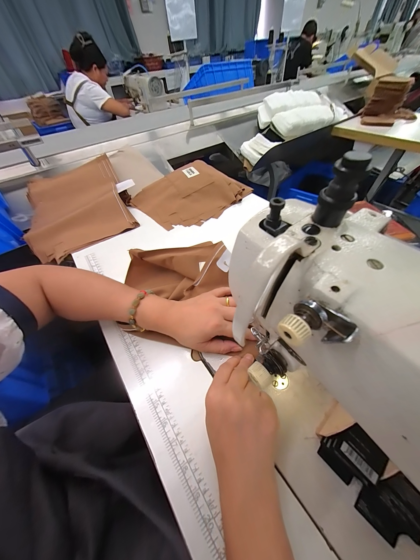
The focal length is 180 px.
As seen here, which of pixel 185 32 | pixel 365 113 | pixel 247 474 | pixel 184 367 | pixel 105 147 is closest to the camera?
pixel 247 474

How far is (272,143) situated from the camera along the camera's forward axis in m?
0.882

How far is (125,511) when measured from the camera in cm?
31.1

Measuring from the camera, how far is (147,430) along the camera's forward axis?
0.240 meters

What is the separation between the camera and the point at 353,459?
185 mm

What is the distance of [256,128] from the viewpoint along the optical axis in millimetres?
1017

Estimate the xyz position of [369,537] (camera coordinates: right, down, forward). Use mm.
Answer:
(153, 247, 178)

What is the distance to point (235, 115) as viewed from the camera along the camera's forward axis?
40.55 inches

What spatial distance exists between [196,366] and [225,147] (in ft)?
3.401

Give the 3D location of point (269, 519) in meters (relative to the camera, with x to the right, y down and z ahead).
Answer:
(0.050, 0.203, 0.157)

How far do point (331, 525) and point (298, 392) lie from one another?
0.114 m

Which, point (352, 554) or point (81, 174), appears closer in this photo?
point (352, 554)

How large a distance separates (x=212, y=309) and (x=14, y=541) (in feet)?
0.999

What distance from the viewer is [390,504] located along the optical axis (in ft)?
0.561

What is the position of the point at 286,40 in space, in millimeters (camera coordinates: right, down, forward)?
(726, -2280, 1759)

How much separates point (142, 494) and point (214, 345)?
24.0cm

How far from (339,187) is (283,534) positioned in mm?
271

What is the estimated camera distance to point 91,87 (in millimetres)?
1310

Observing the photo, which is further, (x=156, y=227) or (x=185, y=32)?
(x=185, y=32)

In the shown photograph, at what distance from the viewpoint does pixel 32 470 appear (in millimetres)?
239

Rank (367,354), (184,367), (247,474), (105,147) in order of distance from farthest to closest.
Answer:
1. (105,147)
2. (184,367)
3. (247,474)
4. (367,354)

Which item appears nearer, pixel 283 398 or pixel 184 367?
pixel 283 398

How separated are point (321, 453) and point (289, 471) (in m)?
0.043
